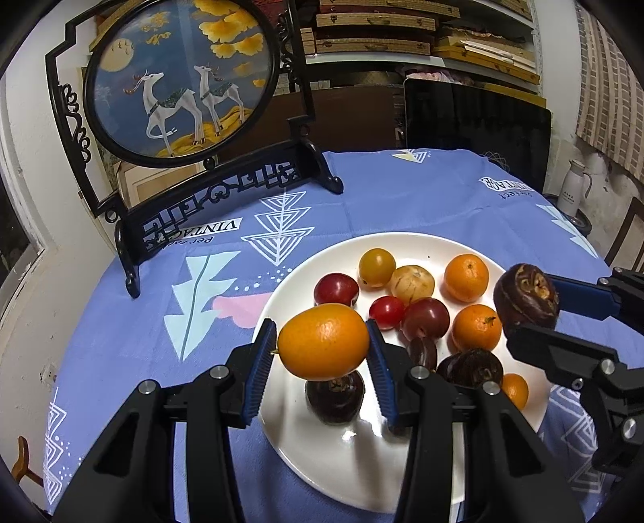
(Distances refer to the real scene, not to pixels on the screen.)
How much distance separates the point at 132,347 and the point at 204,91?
0.356 m

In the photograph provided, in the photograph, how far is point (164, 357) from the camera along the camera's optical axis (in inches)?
8.32

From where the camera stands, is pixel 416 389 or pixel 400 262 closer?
pixel 416 389

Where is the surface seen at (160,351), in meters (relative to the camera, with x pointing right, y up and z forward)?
(-0.172, -0.094, 0.218)

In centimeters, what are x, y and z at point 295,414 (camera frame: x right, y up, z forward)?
(-1.7, -10.7, 15.3)

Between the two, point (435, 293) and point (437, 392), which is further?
point (435, 293)

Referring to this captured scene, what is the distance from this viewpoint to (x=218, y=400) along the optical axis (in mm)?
64

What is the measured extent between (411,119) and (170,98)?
97.0 cm

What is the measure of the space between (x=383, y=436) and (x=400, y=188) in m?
0.379

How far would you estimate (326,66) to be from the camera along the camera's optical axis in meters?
0.848

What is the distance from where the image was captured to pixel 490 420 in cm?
4.8

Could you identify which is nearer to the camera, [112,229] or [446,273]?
[446,273]

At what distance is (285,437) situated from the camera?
13.0cm

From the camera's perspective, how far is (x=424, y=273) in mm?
207

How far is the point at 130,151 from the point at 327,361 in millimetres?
369

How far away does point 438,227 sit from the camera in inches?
12.30

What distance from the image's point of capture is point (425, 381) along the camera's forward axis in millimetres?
69

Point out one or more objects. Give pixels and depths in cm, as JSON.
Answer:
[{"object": "tabletop", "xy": [382, 200], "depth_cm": 38.0}, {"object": "big black framed screen", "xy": [181, 81], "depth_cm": 23.6}, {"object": "orange kumquat", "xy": [324, 342], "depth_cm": 9.1}, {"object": "white plate", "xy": [342, 454], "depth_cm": 13.2}]
